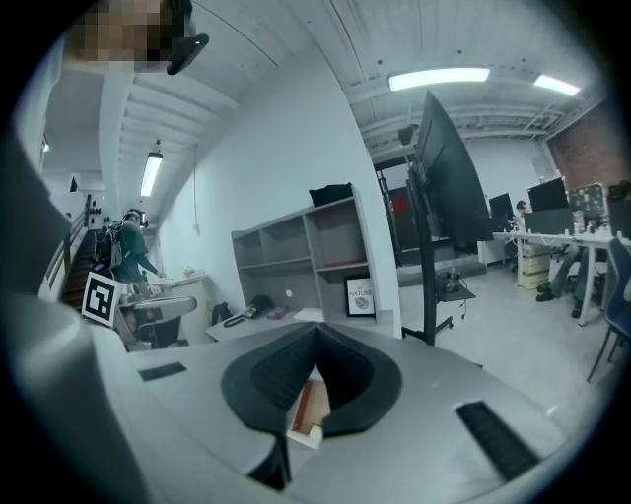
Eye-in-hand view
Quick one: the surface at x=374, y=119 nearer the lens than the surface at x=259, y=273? Nope
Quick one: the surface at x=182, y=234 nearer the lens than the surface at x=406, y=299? Yep
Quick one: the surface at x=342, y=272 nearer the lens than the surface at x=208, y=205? Yep
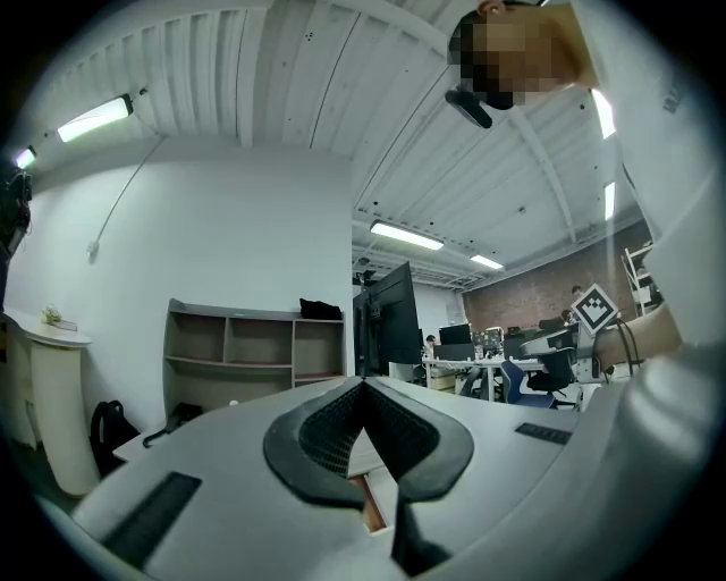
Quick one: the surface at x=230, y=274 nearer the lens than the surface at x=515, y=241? Yep
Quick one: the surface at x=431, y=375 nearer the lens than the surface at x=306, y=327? Nope
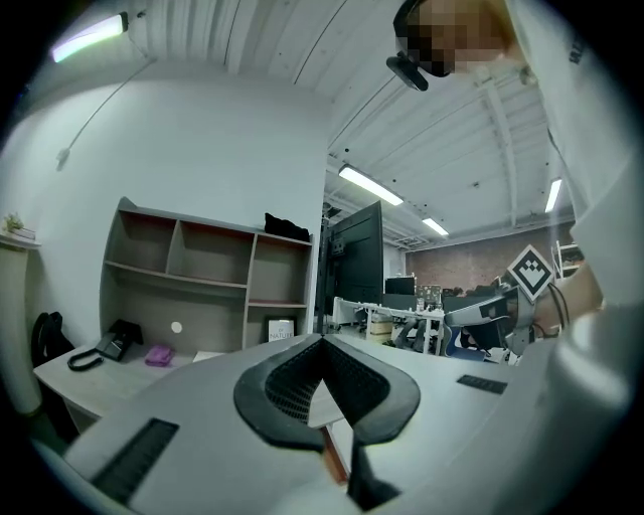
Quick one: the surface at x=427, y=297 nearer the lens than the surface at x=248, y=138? Nope
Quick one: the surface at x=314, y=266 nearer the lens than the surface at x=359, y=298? Yep
